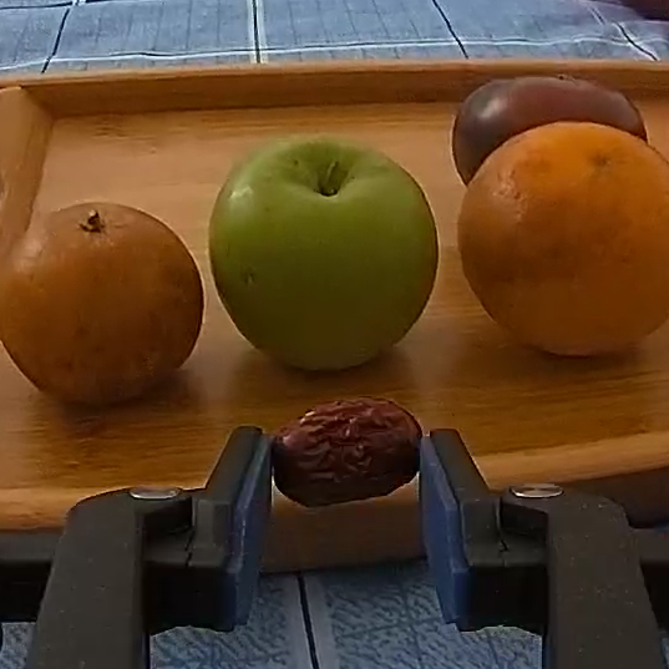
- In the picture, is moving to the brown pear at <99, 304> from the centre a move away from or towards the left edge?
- towards
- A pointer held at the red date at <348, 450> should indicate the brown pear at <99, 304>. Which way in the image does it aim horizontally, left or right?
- left
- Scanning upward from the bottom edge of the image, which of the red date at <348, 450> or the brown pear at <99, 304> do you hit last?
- the brown pear
